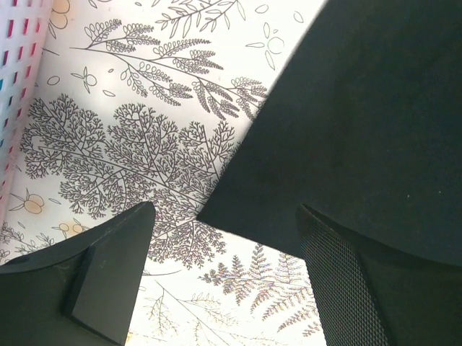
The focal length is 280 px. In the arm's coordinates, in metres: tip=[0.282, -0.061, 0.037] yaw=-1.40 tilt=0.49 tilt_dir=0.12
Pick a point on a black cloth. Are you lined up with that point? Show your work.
Black cloth: at (354, 138)
Spot straight below the gripper: (222, 189)
Error right in the picture ≈ 0.075 m
Error up in the picture ≈ 0.033 m
Picture right, in the arm's axes = (cos(yaw), sin(yaw)) = (cos(-1.40), sin(-1.40)) = (0.170, -0.985)
Picture up, in the arm's axes = (-sin(yaw), cos(yaw)) = (0.985, 0.170)
Move = error right × picture right + error up × picture up = 0.075 × (0.170, -0.985) + 0.033 × (0.985, 0.170) = (0.045, -0.068) m
New position = tip + move = (0.282, -0.061) + (0.045, -0.068) = (0.327, -0.129) m
Length of the move = √(0.045² + (-0.068)²) = 0.082 m
Lined up (within 0.02 m)? 0.082 ≥ 0.02, so no
